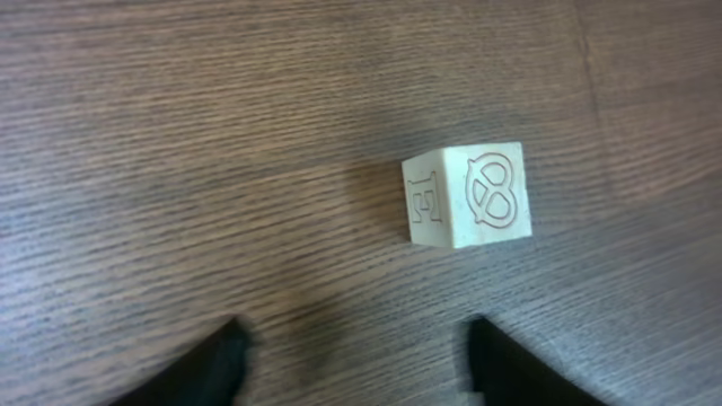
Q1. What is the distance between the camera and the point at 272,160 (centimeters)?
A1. 12cm

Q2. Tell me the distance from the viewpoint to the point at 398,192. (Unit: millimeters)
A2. 138mm

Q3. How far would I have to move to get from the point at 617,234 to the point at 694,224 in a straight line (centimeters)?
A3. 5cm

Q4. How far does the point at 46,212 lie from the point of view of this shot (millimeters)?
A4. 105mm

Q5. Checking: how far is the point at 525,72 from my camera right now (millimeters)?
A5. 159mm

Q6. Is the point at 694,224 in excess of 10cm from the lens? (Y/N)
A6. Y

